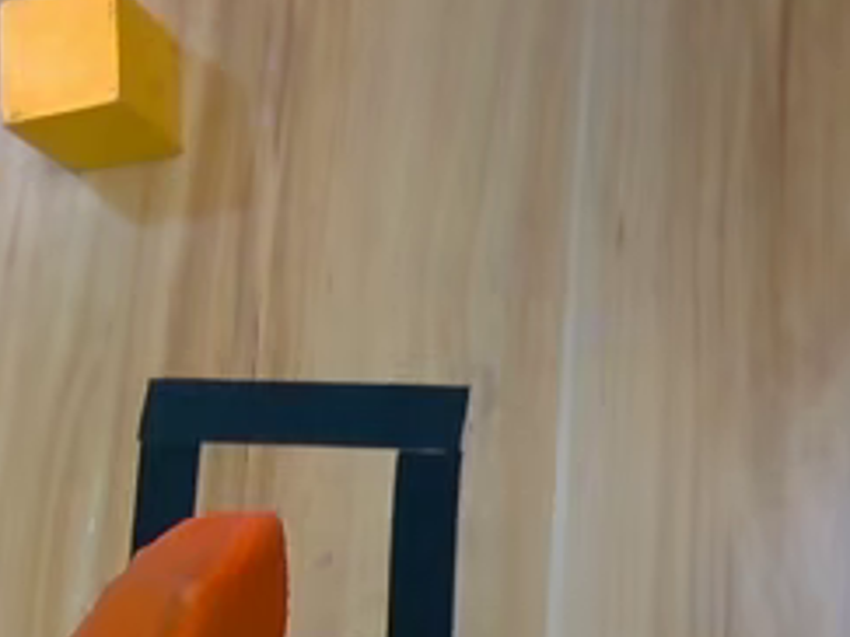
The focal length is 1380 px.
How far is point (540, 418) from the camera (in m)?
0.41
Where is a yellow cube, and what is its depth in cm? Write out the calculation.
Position in the image: (89, 61)
Endpoints: (0, 79), (178, 71)
Size in the image = √((178 - 0)² + (79 - 71)²) = 178 px
True size ≈ 5.3 cm
Distance from the camera = focal length × true size / size in the image = 1380 × 5.3 / 178 = 41.1 cm
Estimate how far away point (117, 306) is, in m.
0.43
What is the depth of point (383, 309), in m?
0.42
